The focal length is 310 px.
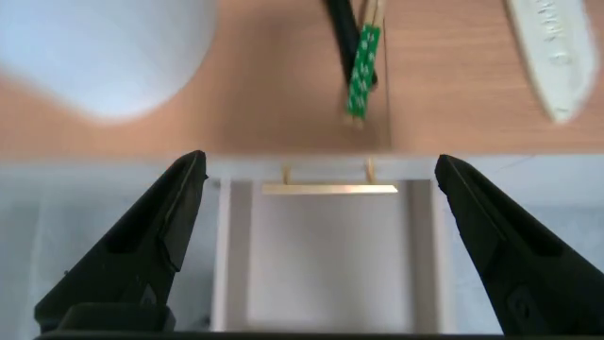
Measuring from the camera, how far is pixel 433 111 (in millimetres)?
227

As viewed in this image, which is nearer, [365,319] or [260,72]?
[260,72]

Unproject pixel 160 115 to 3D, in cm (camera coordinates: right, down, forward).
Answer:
(-11.0, -4.3, 24.6)

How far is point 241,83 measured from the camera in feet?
0.81

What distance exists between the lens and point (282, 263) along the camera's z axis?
1.941ft

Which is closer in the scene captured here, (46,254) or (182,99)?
(182,99)

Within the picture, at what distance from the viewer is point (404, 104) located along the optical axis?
23.1 centimetres

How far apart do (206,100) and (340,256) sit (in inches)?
16.96

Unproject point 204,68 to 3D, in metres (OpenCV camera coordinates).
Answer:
(-0.076, -0.081, 0.248)

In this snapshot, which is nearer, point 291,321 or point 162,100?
point 162,100

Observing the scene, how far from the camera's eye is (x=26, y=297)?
1029 mm

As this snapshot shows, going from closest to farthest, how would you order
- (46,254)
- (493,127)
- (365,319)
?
(493,127) < (365,319) < (46,254)

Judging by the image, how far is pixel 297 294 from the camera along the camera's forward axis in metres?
0.58

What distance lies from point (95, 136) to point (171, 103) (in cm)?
6.9

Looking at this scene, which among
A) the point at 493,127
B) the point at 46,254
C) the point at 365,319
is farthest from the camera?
the point at 46,254

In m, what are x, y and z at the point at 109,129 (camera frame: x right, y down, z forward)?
(-0.153, -0.032, 0.248)

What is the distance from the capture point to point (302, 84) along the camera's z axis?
0.24 m

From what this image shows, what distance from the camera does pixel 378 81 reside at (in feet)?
0.78

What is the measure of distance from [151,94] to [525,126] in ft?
0.89

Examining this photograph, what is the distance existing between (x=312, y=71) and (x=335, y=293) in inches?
17.86

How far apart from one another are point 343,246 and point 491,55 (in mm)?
426

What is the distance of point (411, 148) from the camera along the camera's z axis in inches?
8.76

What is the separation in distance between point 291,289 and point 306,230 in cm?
11.3
